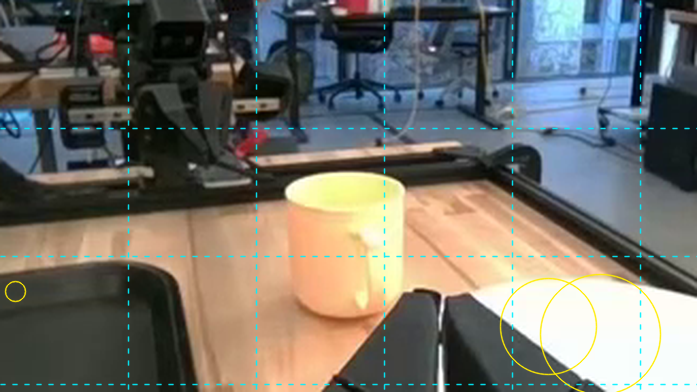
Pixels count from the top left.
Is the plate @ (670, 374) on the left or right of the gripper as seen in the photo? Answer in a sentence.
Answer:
The lateral correction needed for the plate @ (670, 374) is to the right.
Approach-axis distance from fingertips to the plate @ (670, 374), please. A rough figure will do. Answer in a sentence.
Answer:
Along the gripper's pointing direction, the plate @ (670, 374) lies ahead of the fingertips by 278 millimetres.
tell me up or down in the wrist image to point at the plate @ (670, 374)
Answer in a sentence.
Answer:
As shown by the wrist cam, the gripper reaches the plate @ (670, 374) in aim by moving down.
